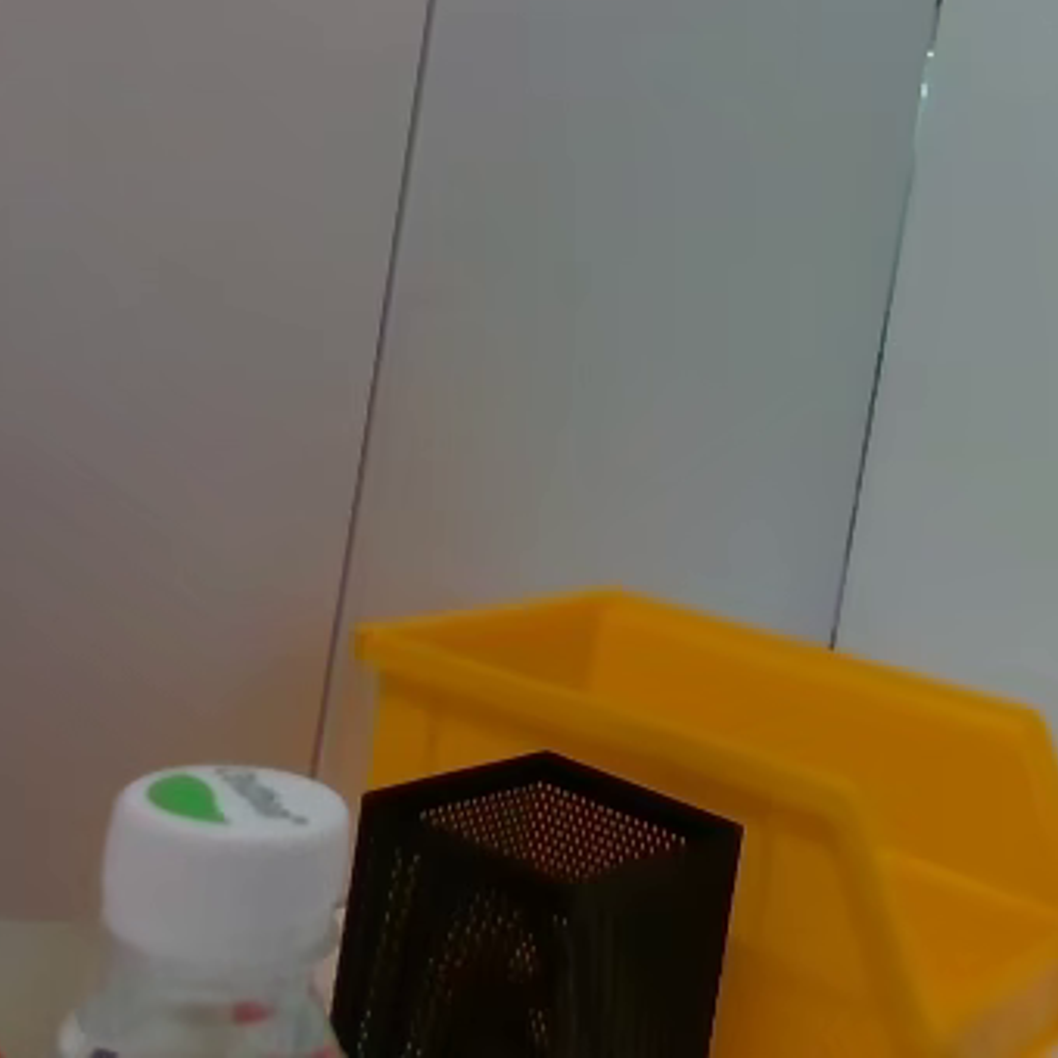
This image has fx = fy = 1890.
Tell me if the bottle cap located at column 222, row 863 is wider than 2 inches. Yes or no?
No.
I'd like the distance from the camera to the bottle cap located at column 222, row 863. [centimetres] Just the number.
25.3
